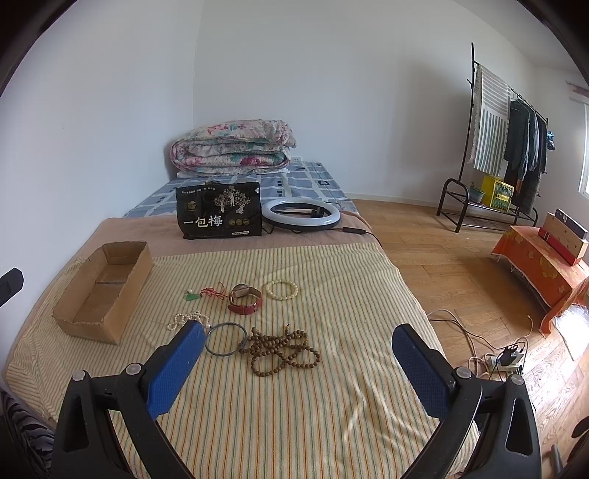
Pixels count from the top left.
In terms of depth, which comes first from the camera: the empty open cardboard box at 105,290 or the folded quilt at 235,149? empty open cardboard box
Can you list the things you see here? I see an open box, a black bag, a white ring-shaped object, some beads and bracelets, a folded quilt, a clothes rack and a table with an orange cloth.
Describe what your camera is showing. Two gripper fingers reach over a striped bedspread with jewellery and a few other items laid out on it, in a bright room with white walls and clothes hanging on a rack.
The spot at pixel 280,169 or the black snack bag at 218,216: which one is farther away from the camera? spot at pixel 280,169
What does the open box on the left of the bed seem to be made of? It seems to be made of brown cardboard.
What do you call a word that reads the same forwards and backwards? A palindrome
